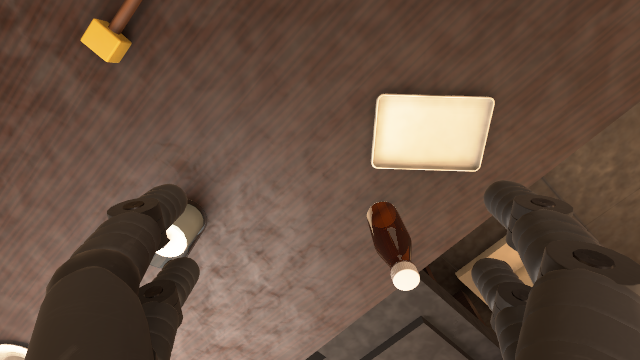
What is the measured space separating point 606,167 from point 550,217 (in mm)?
1662

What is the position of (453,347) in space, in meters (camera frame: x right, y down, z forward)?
(0.435, 0.546, 0.975)

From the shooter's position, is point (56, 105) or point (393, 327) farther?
point (393, 327)

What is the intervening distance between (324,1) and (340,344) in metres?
1.011

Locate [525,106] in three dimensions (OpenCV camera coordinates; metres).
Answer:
(0.325, -0.116, 0.473)

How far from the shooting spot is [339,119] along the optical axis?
0.486m

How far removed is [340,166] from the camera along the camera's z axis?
514 millimetres

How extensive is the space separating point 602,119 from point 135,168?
779 millimetres

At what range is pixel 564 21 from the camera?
0.431 metres

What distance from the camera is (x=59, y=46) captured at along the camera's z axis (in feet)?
1.495

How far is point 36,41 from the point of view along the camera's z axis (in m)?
0.454

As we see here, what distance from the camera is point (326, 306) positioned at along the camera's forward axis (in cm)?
62.1

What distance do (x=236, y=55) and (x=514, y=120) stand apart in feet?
1.478

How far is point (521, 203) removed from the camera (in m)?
0.098

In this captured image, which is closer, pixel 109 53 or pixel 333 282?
pixel 109 53

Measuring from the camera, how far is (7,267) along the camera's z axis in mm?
603

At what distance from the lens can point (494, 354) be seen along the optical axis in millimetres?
1022

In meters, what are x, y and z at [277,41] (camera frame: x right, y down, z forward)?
(-0.064, -0.207, 0.447)

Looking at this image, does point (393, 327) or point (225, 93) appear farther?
point (393, 327)

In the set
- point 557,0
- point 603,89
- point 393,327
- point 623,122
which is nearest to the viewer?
point 557,0

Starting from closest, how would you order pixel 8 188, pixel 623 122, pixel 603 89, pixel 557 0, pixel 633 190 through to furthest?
pixel 557 0
pixel 603 89
pixel 8 188
pixel 623 122
pixel 633 190

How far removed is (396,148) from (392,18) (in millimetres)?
194

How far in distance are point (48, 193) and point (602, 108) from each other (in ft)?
3.120
